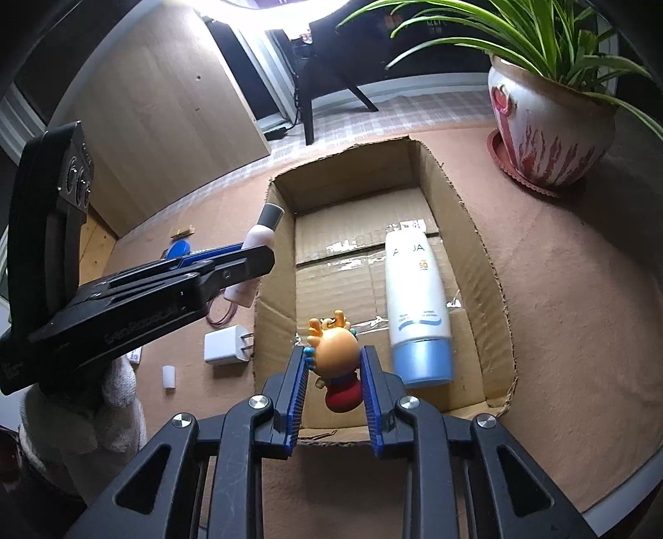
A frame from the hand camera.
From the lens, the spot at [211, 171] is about 44.7 centimetres away.
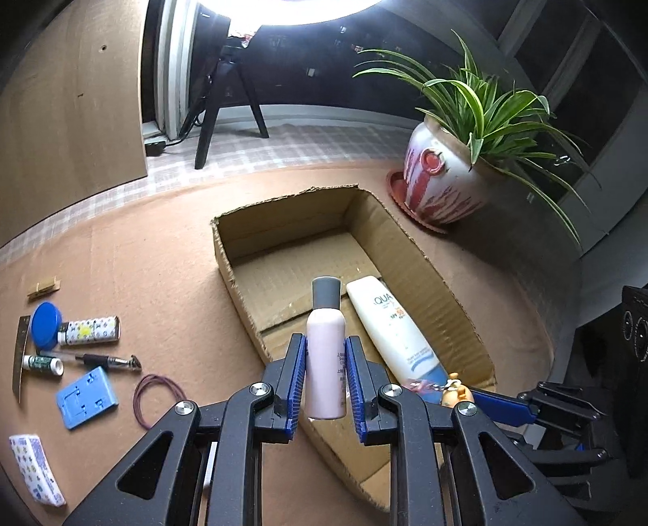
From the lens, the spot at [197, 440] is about 6.0 centimetres away.
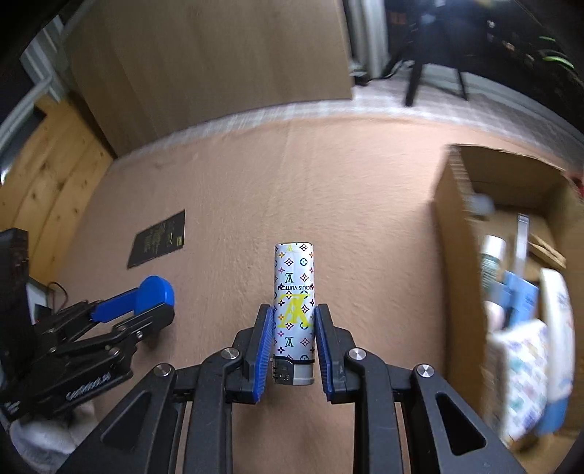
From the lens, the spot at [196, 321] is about 18.4 centimetres away.
